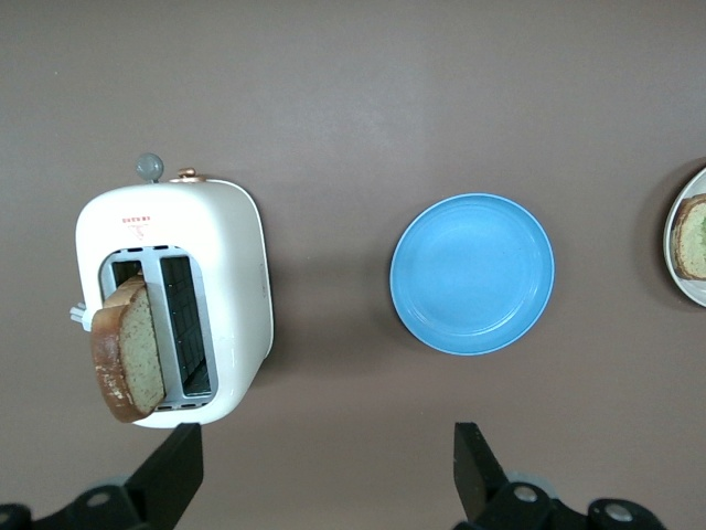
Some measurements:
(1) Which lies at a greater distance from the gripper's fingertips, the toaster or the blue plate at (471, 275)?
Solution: The blue plate.
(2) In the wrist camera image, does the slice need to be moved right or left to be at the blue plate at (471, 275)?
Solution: Right.
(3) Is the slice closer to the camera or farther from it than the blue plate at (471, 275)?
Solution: Closer.
